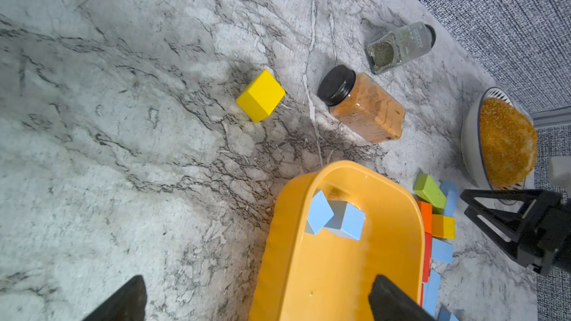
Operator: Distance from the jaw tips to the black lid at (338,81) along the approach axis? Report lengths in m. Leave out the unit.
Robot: 0.186
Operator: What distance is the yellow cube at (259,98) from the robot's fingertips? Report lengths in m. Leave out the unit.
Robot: 0.145
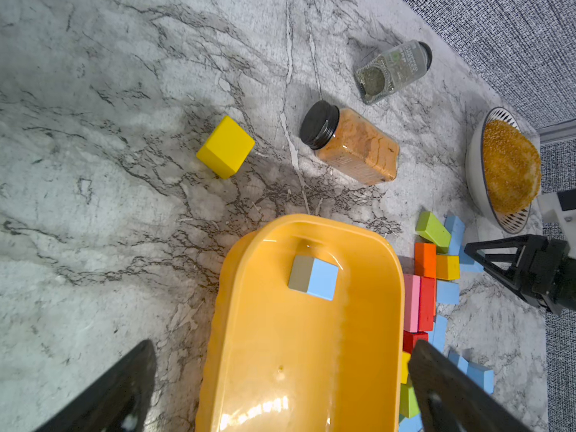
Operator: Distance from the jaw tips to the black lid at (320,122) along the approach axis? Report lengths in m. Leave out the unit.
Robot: 0.175
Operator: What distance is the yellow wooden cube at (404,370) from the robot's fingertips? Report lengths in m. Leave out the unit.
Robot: 0.042
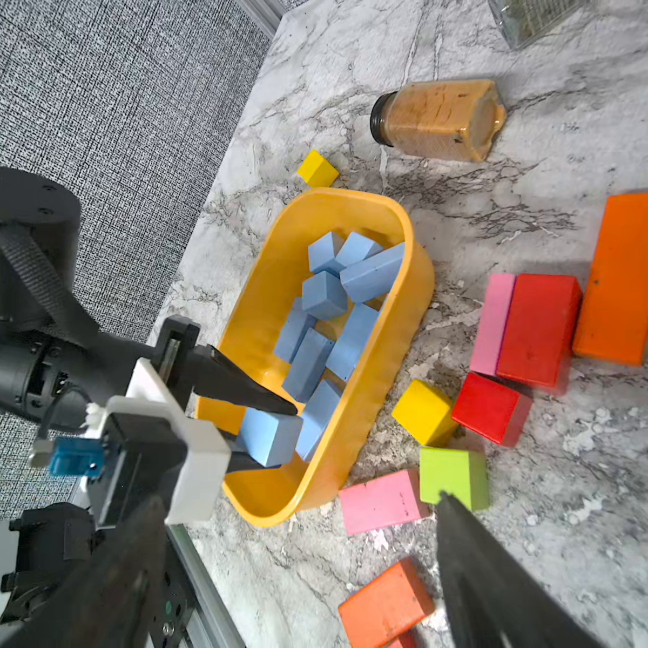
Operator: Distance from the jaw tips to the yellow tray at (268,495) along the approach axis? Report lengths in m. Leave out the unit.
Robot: 0.140
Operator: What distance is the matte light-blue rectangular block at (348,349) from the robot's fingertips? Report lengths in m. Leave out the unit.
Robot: 0.217
